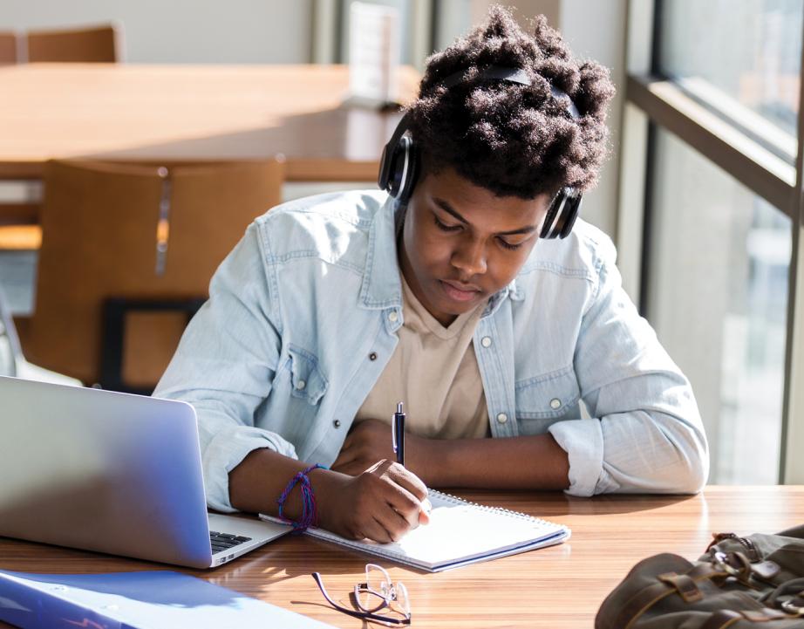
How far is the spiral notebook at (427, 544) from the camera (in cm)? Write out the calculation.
Opposite edges: (307, 530), (568, 536)
Actual size ≈ 23.0 cm
Size in pixels = √((568 − 307)² + (536 − 530)²) = 261 px
Focal length ≈ 2350 px
Depth = focal length × actual size / size in pixels = 2350 × 23.0 / 261 = 207.1 cm
